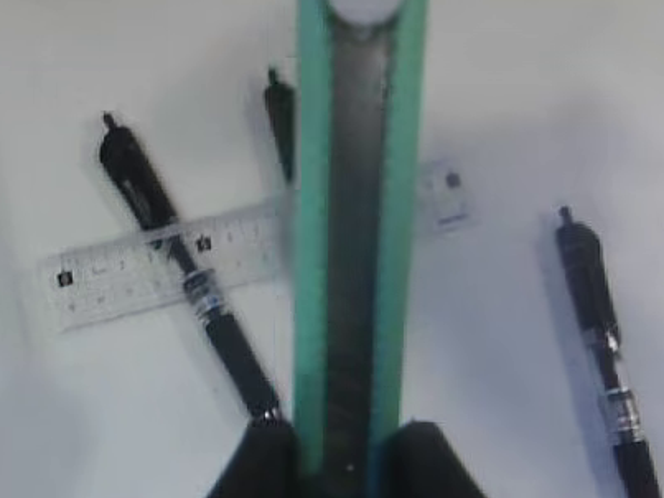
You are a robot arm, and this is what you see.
Please tell me the depth of the point at (600, 327) as seen from the camera. Answer in mm. Reply in plain English.
Depth: 306 mm.

Camera-to-point at (173, 71) range (mm)? Reply in plain English.
About 335 mm from the camera.

What's the depth of the point at (205, 465) in this frame (mm)? Reply in plain English.
Around 281 mm.

Work out how far the point at (593, 470) is from the camera's viewpoint. Answer in mm. Reply in plain English.
Approximately 295 mm.

I'd like the distance from the camera to the point at (495, 452). Answer in mm. Reply in plain English.
The camera is 294 mm from the point at (495, 452).

Find the distance between the point at (495, 452) and the point at (638, 385). Answer in mm. Reply in plain English.
About 63 mm, straight-line.

Please tell me the depth of the point at (121, 177) as seen from the camera. Answer in mm. Reply in plain English.
The depth is 309 mm.

